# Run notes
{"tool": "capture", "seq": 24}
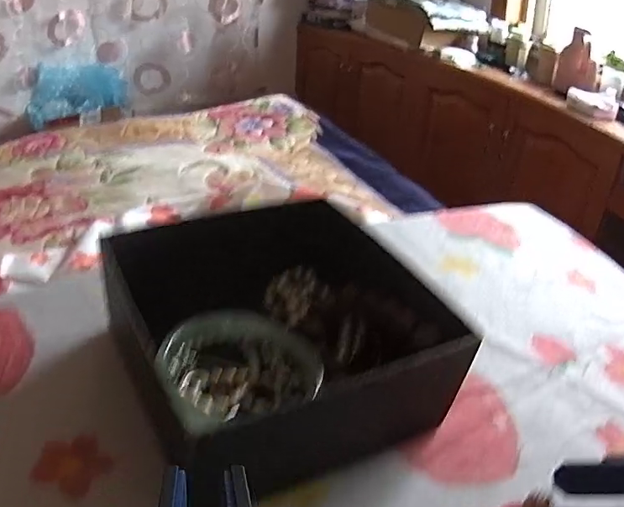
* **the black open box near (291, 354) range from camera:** 230 millimeters.
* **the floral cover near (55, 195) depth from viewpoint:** 986 millimeters.
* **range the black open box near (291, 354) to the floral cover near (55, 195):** 934 millimeters.
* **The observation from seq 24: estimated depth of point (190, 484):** 156 millimeters.
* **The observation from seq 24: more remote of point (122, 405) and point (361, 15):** Point (361, 15).
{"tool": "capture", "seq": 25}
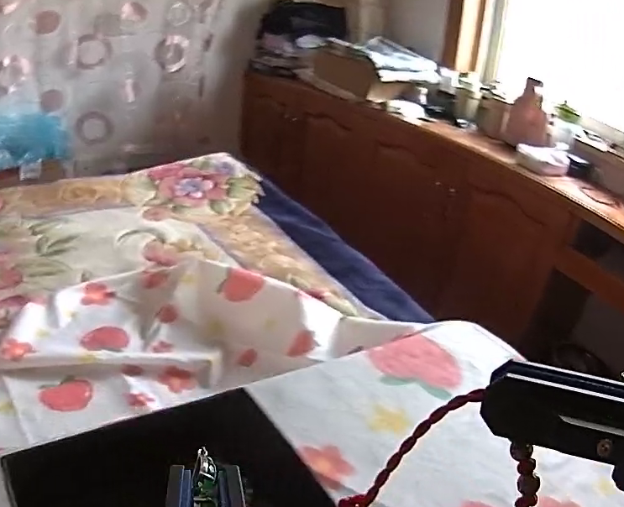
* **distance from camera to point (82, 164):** 1902 millimeters.
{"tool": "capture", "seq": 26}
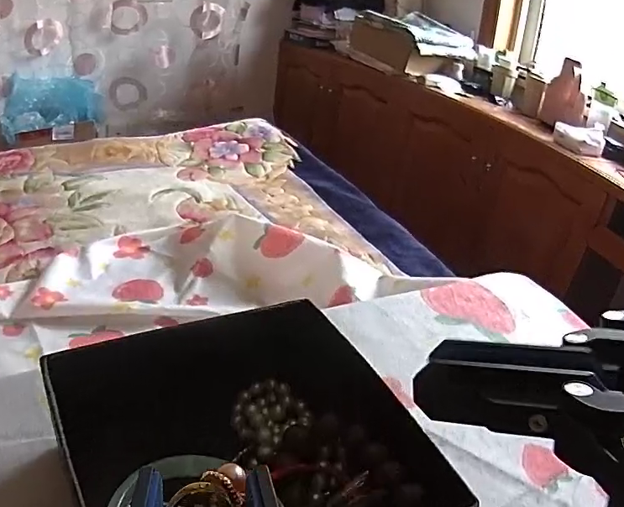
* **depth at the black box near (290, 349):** 246 millimeters.
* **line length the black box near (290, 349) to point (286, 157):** 1120 millimeters.
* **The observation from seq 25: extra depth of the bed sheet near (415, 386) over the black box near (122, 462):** 155 millimeters.
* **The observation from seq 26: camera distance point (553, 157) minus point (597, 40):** -295 millimeters.
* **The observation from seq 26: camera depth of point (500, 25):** 1757 millimeters.
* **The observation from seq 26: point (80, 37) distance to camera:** 1703 millimeters.
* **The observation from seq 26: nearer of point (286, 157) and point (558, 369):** Point (558, 369).
